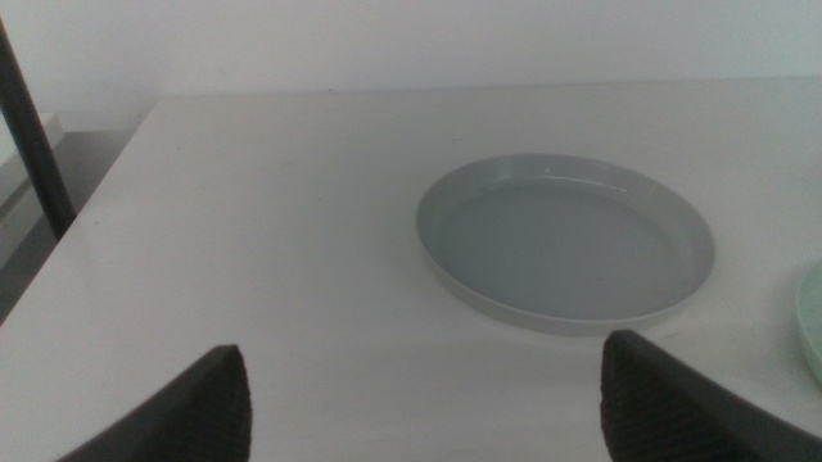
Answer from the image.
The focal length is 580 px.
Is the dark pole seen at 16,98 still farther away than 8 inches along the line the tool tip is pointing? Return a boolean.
true
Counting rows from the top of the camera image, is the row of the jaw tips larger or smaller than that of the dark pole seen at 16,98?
larger
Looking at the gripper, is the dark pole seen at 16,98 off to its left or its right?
left
